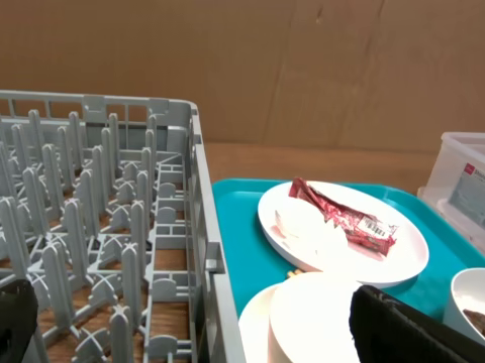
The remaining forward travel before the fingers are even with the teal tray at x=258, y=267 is 19.4 centimeters.
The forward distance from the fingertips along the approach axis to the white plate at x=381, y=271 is 19.0 centimeters.
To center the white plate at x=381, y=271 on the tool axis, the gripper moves 19.1 centimeters right and 15.7 centimeters down.
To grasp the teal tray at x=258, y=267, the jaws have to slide right.
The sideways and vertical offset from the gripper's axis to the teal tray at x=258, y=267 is 6.5 centimeters right and 15.5 centimeters down.
